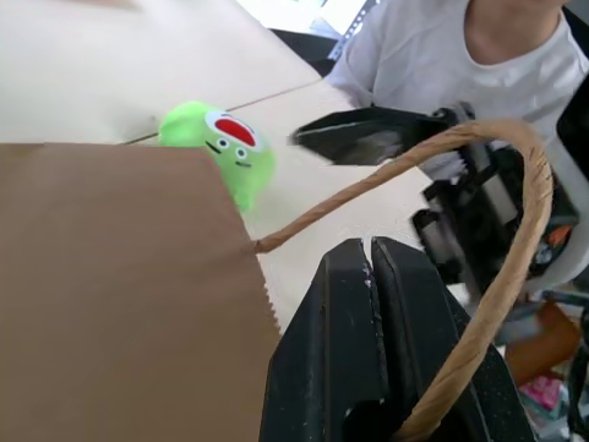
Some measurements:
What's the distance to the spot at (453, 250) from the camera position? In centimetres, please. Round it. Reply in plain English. Around 20 cm.
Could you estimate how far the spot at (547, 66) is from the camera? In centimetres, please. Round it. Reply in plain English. It's 72 cm away.
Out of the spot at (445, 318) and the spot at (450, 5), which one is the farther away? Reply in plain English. The spot at (450, 5) is further.
